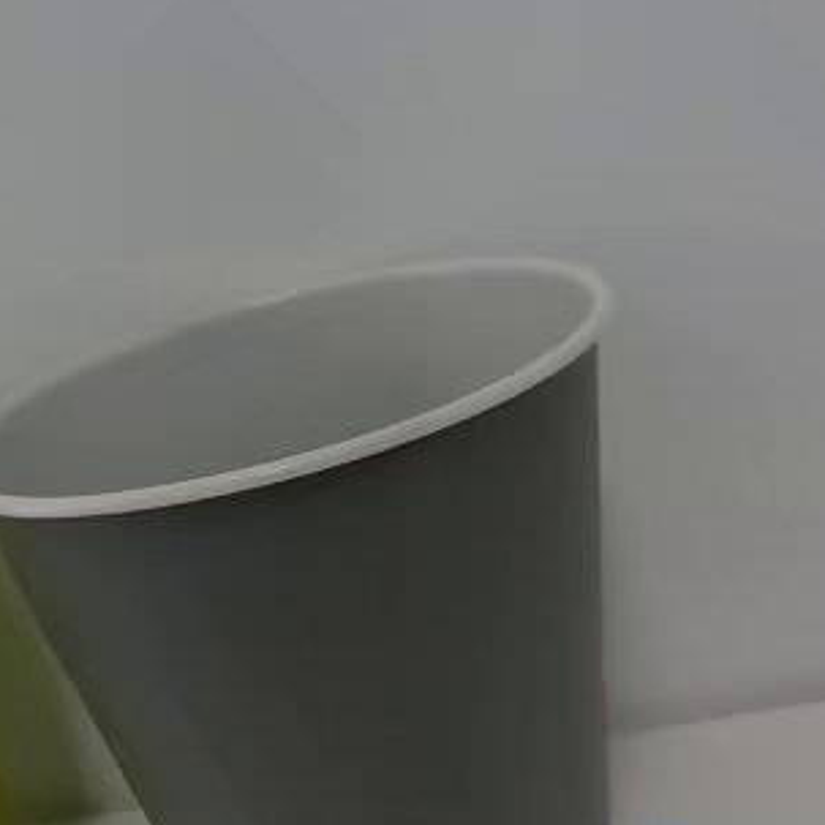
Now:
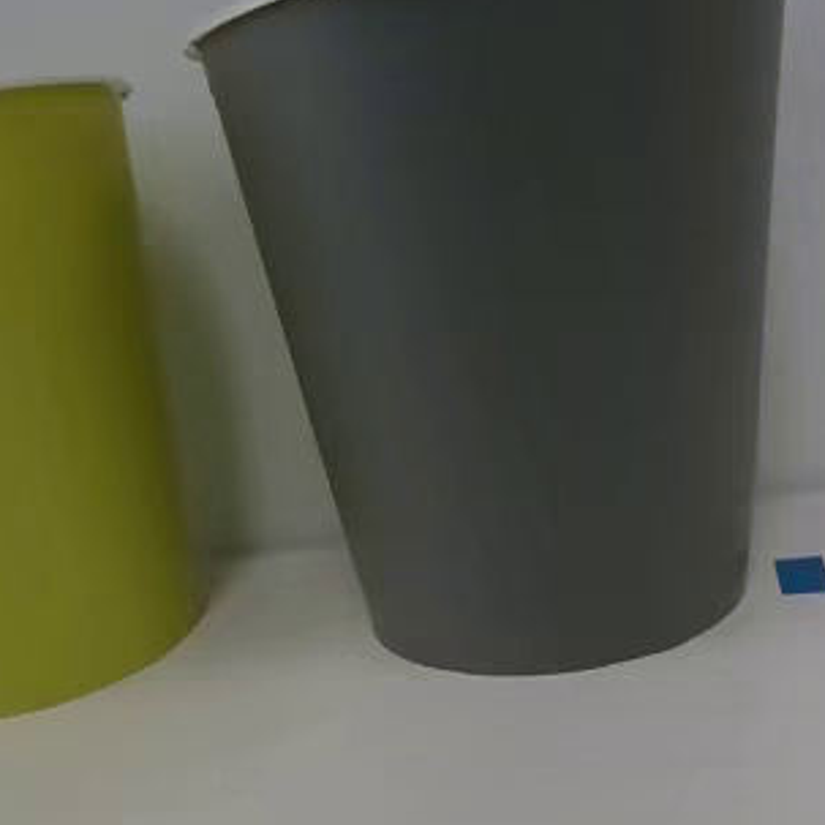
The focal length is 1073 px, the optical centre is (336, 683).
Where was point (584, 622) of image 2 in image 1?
out of view
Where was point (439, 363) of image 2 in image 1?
[270, 817]
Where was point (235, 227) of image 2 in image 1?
hidden
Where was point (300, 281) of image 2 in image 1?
[107, 720]
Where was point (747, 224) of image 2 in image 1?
[581, 630]
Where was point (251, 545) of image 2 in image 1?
[94, 805]
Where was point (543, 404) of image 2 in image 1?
out of view
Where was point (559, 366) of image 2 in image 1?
[399, 815]
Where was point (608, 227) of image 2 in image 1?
[437, 696]
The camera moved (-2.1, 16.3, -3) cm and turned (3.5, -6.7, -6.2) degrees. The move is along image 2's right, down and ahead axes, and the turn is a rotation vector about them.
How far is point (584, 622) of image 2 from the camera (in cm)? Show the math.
In image 1: out of view, so can't triangulate
Estimated depth ≈ 38.4 cm
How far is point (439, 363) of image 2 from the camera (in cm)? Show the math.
In image 1: (270, 817)
Lens distortion: small
Corrected for the turn = (270, 817) rotated by (-3.5, 6.7, 6.2) degrees = (378, 883)
Disparity in y = 883 - 363 = 520 px
Pixels from centre = 883 - 683 = 200 px
Depth = (focal length · move down - pixels from centre · move ahead) / disparity = (1073 · 16.3 - 200 · (-3)) / 520 = (17489.9 - (-600)) / 520 = 18089.9 / 520 = 34.8 cm
